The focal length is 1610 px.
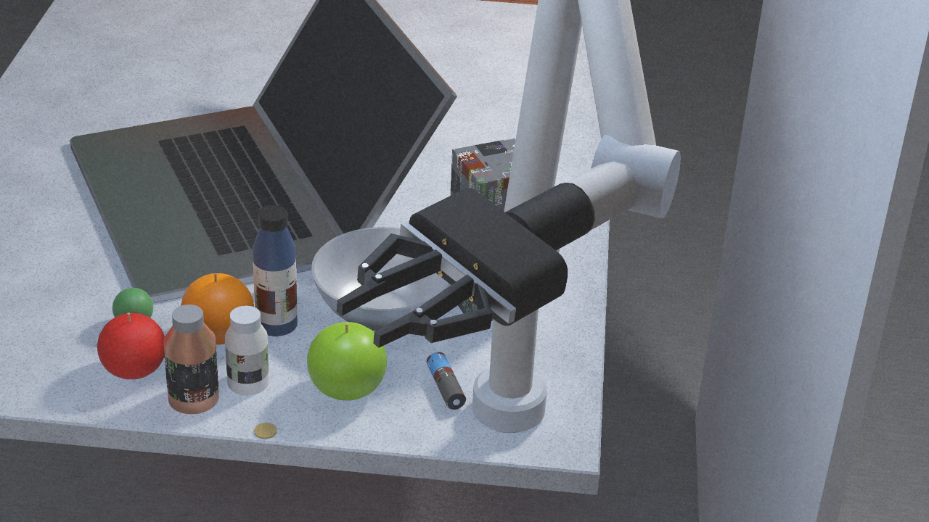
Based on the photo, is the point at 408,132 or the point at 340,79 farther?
the point at 340,79

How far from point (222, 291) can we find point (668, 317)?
5.103ft

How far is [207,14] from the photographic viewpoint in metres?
2.317

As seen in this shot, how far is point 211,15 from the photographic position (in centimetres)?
231.6

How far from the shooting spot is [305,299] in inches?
69.63

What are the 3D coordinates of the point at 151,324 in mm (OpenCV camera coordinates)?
(-316, 64, 1626)

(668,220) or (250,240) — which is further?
(668,220)

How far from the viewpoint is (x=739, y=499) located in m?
2.133

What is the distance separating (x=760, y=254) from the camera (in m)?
2.146

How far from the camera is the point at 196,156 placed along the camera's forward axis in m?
1.976

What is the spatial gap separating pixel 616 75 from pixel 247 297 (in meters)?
0.539

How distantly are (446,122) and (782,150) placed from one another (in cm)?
42.9

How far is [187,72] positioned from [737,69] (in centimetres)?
202.6

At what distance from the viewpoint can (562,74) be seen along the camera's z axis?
1.438 metres

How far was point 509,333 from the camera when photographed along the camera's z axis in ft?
5.066

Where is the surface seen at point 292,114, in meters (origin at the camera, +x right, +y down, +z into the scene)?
(-0.214, -0.182, 2.003)

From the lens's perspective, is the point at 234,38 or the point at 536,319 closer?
the point at 536,319
